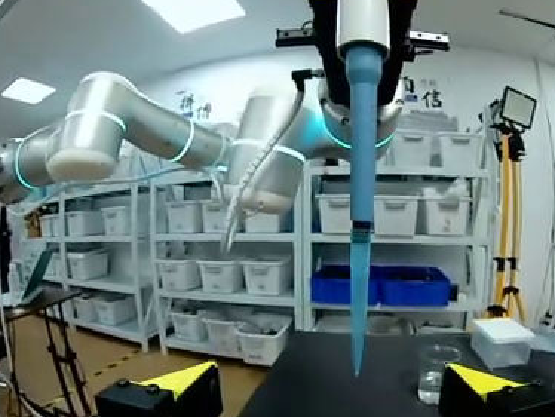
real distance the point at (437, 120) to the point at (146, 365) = 2.94 m
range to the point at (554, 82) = 1.86 m
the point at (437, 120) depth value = 2.19 m
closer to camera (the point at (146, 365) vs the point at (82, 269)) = the point at (146, 365)
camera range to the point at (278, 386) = 0.48 m
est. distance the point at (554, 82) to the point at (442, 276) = 2.20 m
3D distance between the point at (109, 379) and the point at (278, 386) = 1.95 m
